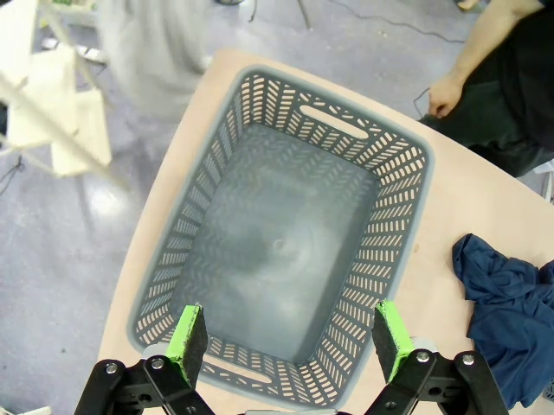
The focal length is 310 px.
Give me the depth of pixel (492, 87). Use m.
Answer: 0.523 m
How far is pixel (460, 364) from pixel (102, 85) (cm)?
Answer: 162.7 cm
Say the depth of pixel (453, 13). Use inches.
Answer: 61.6 in
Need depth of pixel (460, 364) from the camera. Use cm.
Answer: 8.1 cm
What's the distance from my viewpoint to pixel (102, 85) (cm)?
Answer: 126.2 cm
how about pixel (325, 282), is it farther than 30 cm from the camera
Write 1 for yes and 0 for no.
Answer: 1
